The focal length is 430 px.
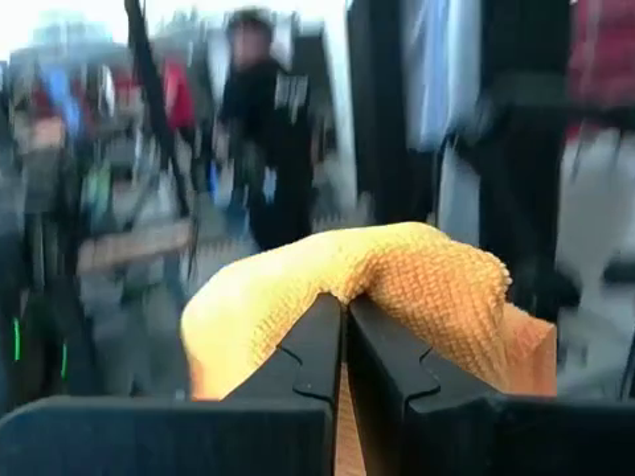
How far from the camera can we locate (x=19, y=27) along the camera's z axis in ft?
6.06

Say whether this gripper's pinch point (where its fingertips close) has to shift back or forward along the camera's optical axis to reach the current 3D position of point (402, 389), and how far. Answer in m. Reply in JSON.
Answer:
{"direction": "back", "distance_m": 0.048}

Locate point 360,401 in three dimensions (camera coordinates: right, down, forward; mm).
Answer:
(8, 32, 84)

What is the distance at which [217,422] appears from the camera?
3.5 centimetres

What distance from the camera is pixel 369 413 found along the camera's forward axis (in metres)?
0.08

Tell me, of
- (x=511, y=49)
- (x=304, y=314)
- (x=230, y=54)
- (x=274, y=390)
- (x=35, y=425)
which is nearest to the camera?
(x=35, y=425)

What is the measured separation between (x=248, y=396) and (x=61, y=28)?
2.36 m

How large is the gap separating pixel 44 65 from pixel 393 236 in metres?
2.30

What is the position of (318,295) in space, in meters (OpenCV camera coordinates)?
(0.000, 0.014, 0.102)

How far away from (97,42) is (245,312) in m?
2.25

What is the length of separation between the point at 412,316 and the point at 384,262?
1.4cm

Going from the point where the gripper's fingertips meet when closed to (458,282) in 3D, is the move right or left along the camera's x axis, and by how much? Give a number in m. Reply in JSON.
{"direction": "right", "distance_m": 0.026}

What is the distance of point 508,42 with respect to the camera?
715mm

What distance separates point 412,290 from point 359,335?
0.02m

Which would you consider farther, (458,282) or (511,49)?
(511,49)

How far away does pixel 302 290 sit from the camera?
0.337 feet

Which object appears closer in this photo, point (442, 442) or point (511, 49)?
point (442, 442)

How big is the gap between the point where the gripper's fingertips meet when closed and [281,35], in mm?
1952

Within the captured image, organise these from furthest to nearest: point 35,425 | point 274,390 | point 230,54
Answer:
point 230,54, point 274,390, point 35,425

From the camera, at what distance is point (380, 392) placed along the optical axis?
70 millimetres

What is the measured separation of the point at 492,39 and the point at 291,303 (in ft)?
2.50

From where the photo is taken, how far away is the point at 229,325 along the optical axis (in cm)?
10.9

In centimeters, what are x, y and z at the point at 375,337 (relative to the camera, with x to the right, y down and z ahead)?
(1.0, 1.8, 7.8)

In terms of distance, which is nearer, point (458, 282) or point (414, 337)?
point (414, 337)

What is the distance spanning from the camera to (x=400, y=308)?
100 mm

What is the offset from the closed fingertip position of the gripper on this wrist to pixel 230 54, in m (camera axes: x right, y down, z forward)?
(-0.377, -0.801, 1.709)

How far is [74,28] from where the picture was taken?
189.6cm
